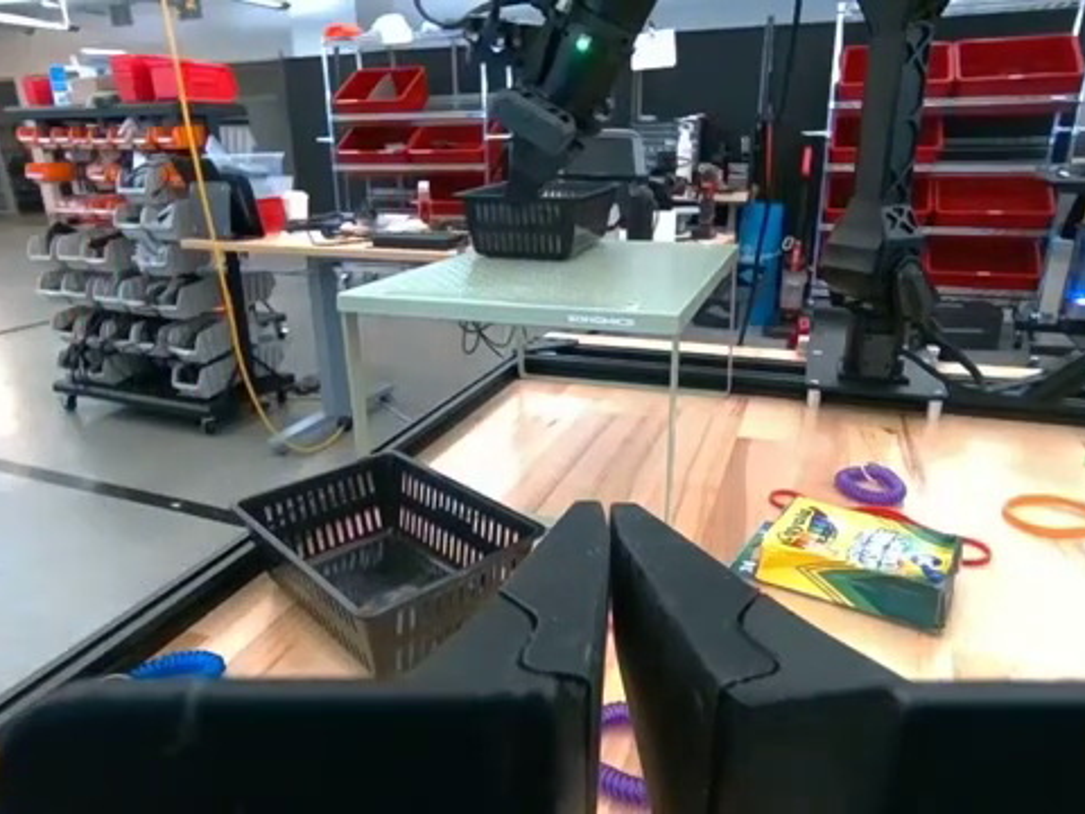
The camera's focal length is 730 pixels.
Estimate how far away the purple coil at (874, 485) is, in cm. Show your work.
Actual size ≈ 5.0 cm
Edge pixels: (835, 485), (905, 485)
Apparent size = 905 - 835 = 70 px
Depth = focal length * actual size / apparent size = 730 * 5.0 / 70 = 52.1 cm
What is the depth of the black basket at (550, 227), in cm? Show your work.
Actual size ≈ 12.1 cm
Edge pixels: (466, 219), (606, 219)
Apparent size = 606 - 466 = 140 px
Depth = focal length * actual size / apparent size = 730 * 12.1 / 140 = 63.1 cm
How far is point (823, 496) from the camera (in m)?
0.53
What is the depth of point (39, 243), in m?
2.89
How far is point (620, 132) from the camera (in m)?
2.81
